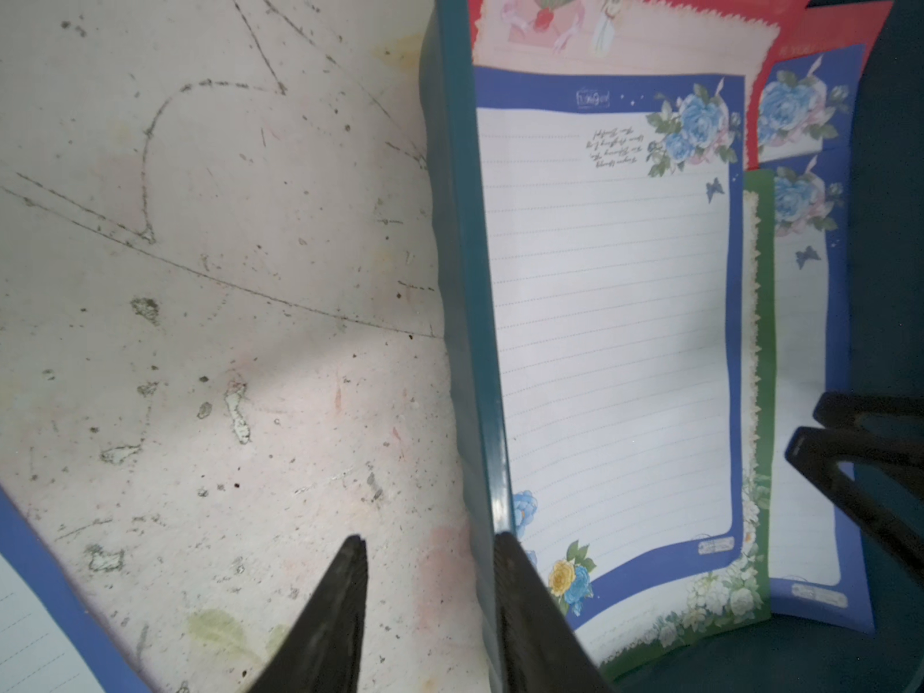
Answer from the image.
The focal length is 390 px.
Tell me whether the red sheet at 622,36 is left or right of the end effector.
right
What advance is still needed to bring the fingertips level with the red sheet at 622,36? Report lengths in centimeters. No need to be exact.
14 cm
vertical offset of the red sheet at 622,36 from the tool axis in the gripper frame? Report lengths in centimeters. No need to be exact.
12 cm up
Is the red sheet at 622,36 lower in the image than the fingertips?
no
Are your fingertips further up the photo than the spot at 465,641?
yes
